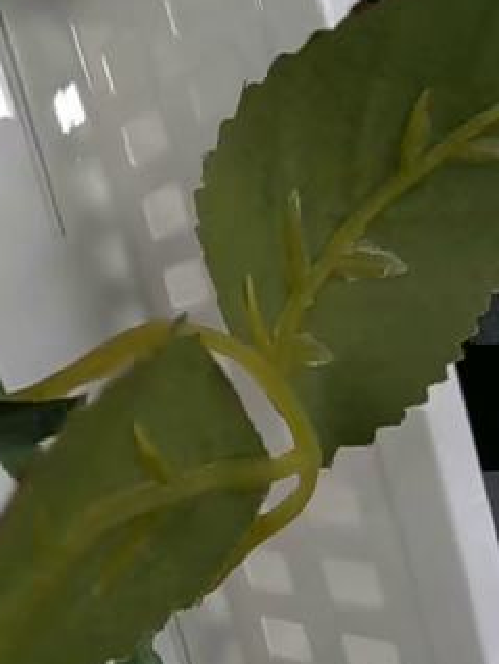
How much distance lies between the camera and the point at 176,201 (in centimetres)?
26.6

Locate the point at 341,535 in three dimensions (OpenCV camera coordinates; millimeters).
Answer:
(27, 61, 245)

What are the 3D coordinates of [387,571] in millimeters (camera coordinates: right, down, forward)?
(39, 68, 234)

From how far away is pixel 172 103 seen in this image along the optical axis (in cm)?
25.7

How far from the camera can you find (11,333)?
0.851 feet

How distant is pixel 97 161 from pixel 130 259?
0.035m

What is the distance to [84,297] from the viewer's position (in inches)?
10.88

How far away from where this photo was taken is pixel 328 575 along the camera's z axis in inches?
9.93

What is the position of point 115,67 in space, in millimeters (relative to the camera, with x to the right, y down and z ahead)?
(-44, -86, 274)

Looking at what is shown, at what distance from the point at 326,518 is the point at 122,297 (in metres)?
0.103

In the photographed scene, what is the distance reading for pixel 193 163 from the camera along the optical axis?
10.06 inches

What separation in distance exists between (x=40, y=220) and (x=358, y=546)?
0.145 metres

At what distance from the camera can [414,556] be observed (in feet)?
0.740

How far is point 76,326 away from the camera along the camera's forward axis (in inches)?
10.75

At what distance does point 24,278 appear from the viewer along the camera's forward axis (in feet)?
0.868
